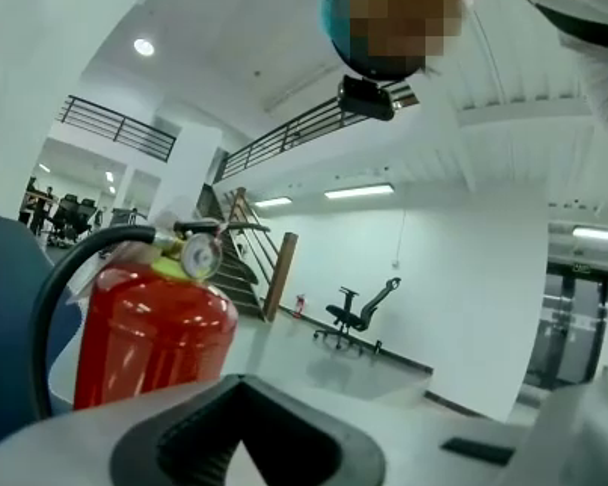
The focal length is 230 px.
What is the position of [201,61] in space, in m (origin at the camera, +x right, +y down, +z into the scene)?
(-2.142, -4.462, 4.343)

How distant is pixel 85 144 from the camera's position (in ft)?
11.161

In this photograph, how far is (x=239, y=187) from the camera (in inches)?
178.50

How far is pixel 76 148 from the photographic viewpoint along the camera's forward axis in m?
3.335

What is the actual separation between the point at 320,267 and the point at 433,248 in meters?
1.783

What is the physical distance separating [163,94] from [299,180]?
4571mm

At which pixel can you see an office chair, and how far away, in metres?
[353,320], 2.731 metres

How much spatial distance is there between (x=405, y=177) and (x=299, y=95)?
4.028 m

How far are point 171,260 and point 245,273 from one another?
327.5 cm

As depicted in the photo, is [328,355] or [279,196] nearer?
[328,355]

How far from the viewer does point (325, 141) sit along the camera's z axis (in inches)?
121.47

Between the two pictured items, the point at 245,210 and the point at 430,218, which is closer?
the point at 430,218

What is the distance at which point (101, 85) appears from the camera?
11.434 ft

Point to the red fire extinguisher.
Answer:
(147, 332)

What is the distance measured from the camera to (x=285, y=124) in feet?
13.639

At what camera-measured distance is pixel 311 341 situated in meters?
2.509

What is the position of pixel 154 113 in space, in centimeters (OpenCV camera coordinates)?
(-362.5, -350.3, 467.9)

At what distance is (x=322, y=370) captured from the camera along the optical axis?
1642 millimetres

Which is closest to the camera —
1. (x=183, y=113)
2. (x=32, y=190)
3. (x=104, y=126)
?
(x=32, y=190)
